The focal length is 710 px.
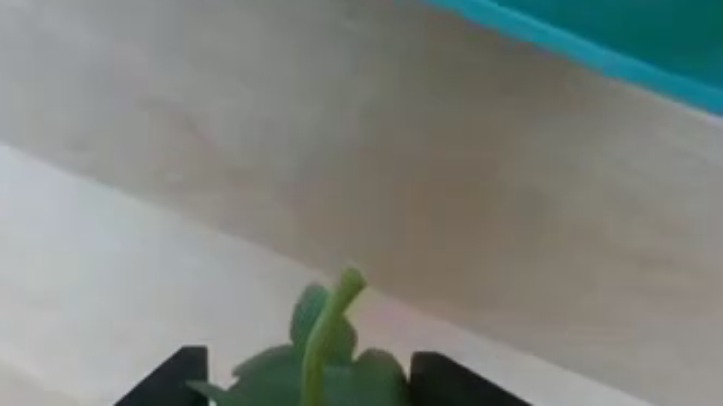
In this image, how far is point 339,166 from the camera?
0.127 m

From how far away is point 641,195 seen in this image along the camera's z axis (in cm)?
12.4

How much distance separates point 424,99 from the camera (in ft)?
0.406

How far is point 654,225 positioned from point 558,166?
19 millimetres

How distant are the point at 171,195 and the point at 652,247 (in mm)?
84

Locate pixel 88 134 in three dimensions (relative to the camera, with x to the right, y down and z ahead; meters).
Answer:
(-0.051, -0.013, 0.129)

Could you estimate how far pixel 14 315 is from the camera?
13.6 centimetres

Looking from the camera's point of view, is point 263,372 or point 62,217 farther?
point 62,217

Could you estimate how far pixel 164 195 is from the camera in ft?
0.425

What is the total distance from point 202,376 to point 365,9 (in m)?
0.066

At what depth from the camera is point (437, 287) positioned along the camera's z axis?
129 millimetres

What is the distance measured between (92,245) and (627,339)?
9.9 centimetres

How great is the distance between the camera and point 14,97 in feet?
0.421

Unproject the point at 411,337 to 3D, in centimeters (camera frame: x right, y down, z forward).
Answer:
(0.9, 2.5, 13.1)

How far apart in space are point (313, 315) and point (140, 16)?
0.205 ft

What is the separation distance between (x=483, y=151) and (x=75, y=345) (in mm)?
87

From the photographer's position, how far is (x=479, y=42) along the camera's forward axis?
0.122m

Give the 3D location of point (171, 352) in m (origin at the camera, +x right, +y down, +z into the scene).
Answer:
(-0.038, 0.030, 0.135)

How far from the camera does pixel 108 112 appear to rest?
128 mm

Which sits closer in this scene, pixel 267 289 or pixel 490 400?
pixel 490 400
